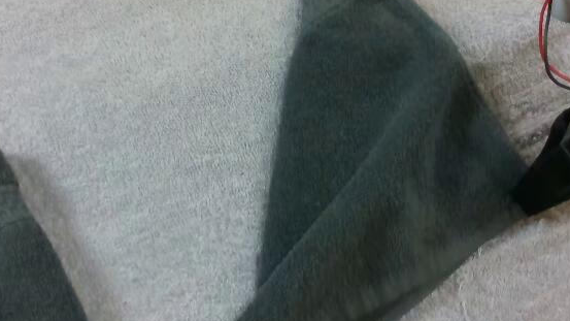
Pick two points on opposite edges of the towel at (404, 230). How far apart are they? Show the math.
Actual size: about 12.3 cm
Endpoints: (269, 196), (477, 249)
Size in the image = sqrt((477 - 269)^2 + (249 - 196)^2) = 215 px
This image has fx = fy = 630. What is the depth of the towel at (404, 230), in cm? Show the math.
Depth = focal length * actual size / size in the image = 630 * 12.3 / 215 = 36.0 cm
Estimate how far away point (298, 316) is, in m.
0.322
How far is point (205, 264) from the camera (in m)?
0.340
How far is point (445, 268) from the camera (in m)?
0.353
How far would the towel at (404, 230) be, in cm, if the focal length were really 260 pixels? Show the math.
Depth = focal length * actual size / size in the image = 260 * 12.3 / 215 = 14.9 cm
